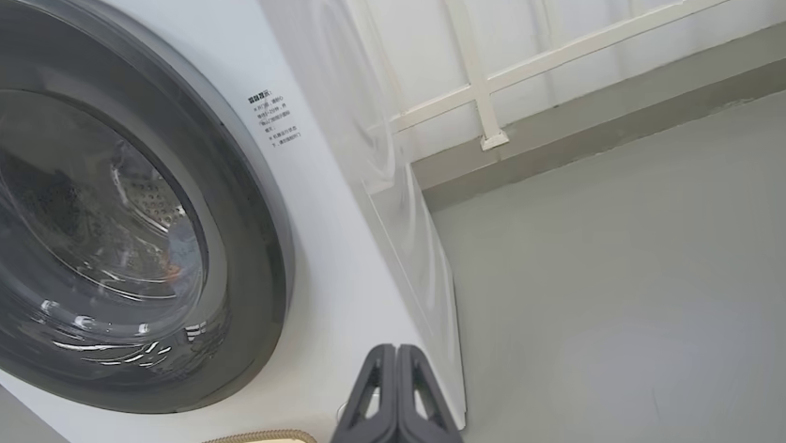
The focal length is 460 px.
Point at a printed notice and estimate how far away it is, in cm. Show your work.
Location: (275, 121)
Edges: (261, 91), (286, 143)
Size in pixels = √((286 − 261)² + (143 − 91)²) = 58 px
Physical size ≈ 4.7 cm
Depth = focal length × physical size ÷ size in pixels = 460 × 4.7 ÷ 58 = 37.3 cm
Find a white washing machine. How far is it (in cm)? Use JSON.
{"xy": [87, 145], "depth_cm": 46.5}
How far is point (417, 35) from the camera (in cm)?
102.7
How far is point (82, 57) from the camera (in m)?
0.35
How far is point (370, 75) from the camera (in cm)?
66.1
